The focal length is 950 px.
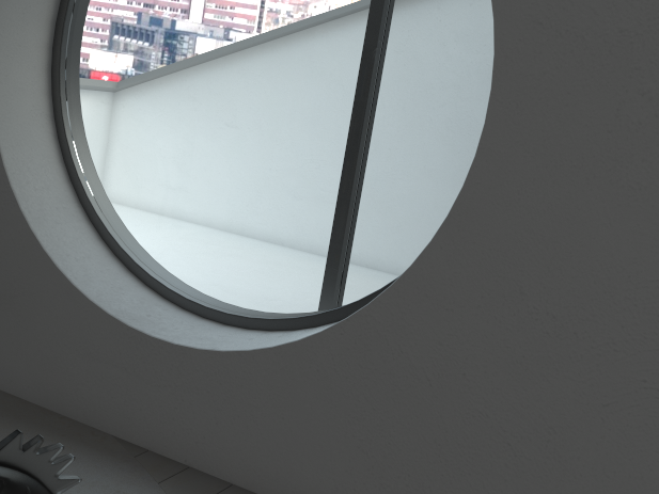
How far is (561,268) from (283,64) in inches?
825

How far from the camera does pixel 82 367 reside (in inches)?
102

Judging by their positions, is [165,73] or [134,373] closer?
[134,373]

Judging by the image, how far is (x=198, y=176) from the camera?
22684mm

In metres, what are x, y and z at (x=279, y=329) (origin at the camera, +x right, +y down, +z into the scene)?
(-0.14, 0.23, 2.62)

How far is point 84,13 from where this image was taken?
19.1 m

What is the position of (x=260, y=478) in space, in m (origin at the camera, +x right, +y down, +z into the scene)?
(-0.17, 0.57, 2.38)

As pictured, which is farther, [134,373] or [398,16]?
[398,16]

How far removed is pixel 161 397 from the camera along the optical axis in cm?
249

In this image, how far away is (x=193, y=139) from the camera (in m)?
22.6

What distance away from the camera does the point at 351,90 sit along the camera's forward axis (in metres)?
22.5

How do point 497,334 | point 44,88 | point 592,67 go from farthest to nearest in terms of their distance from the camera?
point 44,88 > point 497,334 > point 592,67

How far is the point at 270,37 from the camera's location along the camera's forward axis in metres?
22.3

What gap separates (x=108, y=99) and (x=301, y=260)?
6.06m

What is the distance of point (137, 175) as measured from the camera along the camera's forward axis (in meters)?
22.6

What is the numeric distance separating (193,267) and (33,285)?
62.4 ft

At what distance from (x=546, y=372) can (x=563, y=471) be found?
0.68 ft

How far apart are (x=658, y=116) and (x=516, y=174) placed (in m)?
0.30

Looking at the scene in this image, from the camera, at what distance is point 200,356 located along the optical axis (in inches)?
95.4

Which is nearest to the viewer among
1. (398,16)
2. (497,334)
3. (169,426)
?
(497,334)

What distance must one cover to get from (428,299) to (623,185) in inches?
19.0

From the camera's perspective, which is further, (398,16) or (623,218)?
(398,16)

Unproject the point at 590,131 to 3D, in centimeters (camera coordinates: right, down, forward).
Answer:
(53, -24, 198)
